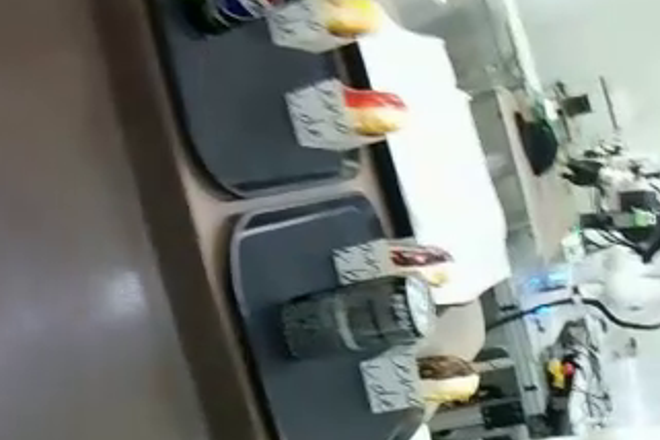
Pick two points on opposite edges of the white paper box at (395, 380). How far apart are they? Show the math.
Real size ≈ 5.3 cm
Endpoints: (366, 386), (418, 377)
Size in the image = √((418 - 366)² + (386 - 377)²) = 53 px
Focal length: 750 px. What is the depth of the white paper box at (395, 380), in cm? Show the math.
Distance = focal length · real size / size in the image = 750 · 5.3 / 53 = 75.0 cm
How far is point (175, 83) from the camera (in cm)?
50.5
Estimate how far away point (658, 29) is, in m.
4.14
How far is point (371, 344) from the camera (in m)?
0.56
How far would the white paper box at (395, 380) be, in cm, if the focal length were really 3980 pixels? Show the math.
Distance = focal length · real size / size in the image = 3980 · 5.3 / 53 = 398.0 cm
